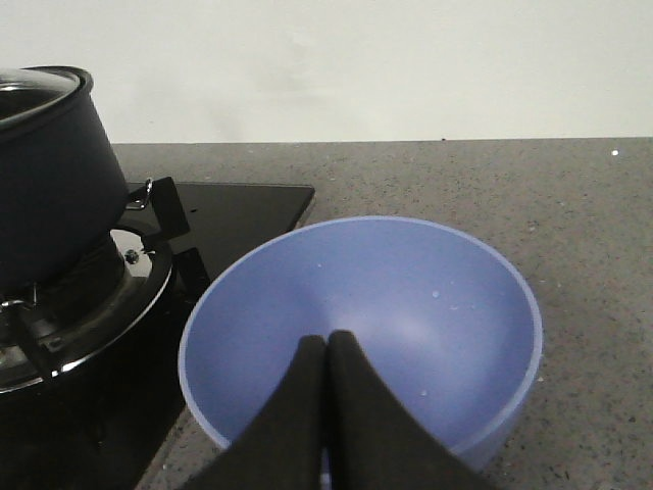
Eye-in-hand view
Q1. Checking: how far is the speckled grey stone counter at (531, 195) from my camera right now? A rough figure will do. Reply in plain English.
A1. 40 centimeters, roughly.

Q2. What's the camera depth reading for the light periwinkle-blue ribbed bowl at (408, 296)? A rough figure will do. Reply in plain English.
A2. The light periwinkle-blue ribbed bowl at (408, 296) sits about 28 centimeters away.

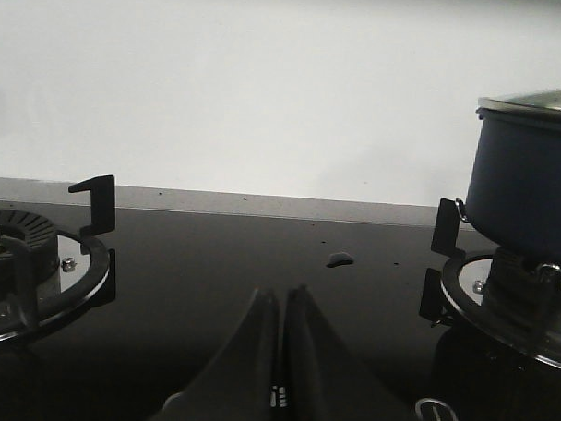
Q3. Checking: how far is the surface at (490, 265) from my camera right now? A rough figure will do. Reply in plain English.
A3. 39 centimeters, roughly.

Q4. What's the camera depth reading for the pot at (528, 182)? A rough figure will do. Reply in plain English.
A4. The pot at (528, 182) sits about 28 centimeters away.

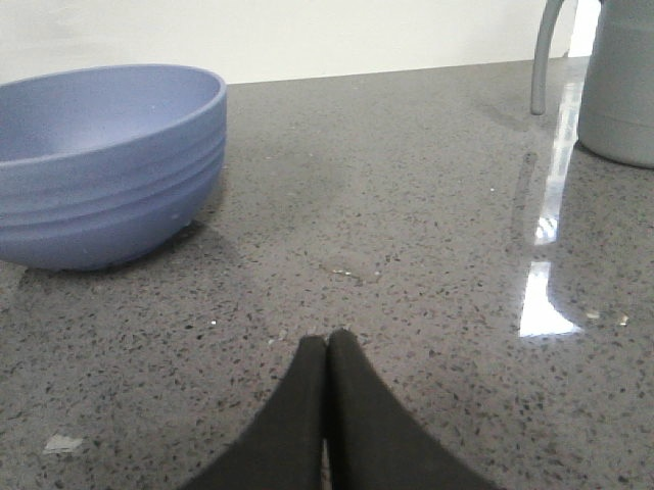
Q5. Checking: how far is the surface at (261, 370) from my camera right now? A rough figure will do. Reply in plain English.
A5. 19 centimeters, roughly.

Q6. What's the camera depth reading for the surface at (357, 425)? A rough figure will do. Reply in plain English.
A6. The surface at (357, 425) sits about 8 centimeters away.

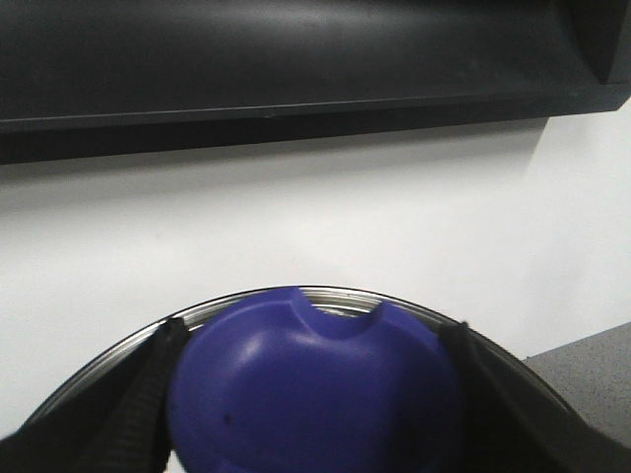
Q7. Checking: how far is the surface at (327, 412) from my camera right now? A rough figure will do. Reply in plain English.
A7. 9 centimeters, roughly.

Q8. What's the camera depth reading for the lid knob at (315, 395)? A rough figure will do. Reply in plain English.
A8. The lid knob at (315, 395) sits about 10 centimeters away.

